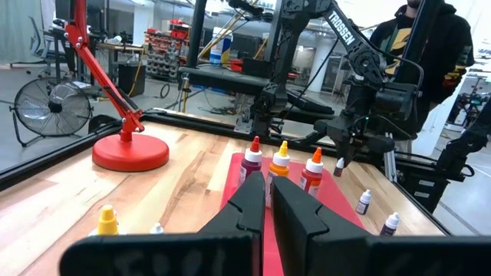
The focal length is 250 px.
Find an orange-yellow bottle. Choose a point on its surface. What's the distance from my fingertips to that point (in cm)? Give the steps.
Where the fingertips would meet: pixel (270, 183), depth ≈ 11.0 cm
Orange-yellow bottle: pixel (278, 167), depth ≈ 42.1 cm
Ahead = object depth - fingertip depth = 42.1 - 11.0 = 31.1 cm
Right of the fingertips ≈ 4.3 cm
Down from the fingertips ≈ 2.7 cm
Total distance = sqrt(ahead^2 + right^2 + down^2) = sqrt(31.1^2 + 4.3^2 + 2.7^2) = 31.5 cm
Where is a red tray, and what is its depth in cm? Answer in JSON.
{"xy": [331, 198], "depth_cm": 47.6}
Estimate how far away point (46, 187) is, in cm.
38.2
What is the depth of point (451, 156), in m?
0.76
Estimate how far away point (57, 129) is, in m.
2.13
